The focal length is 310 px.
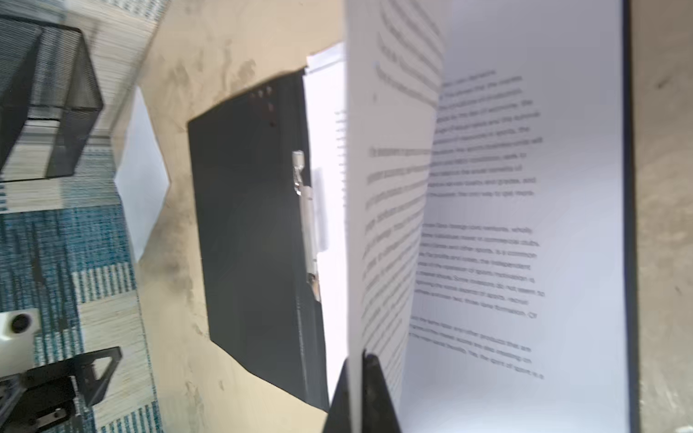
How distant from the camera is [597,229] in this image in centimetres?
14.8

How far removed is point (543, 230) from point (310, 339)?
0.23 metres

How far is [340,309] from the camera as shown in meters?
0.28

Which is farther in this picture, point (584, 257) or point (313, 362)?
point (313, 362)

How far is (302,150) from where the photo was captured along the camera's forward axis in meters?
0.29

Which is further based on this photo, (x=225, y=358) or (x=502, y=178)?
(x=225, y=358)

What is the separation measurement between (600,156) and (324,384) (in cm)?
28.0

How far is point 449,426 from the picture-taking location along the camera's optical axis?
0.22 metres

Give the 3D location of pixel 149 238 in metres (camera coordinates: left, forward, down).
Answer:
(0.394, 0.647, 0.041)

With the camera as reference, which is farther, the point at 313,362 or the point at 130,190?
the point at 130,190

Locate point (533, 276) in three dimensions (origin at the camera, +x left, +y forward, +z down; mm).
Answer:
(-105, 171, 31)

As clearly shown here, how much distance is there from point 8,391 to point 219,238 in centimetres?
23.5

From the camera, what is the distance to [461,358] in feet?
0.68

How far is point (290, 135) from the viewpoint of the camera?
29.5 centimetres

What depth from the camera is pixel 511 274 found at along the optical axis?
17.8 centimetres

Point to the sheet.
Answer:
[391,120]

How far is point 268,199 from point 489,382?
249 millimetres

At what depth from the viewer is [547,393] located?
0.17 m
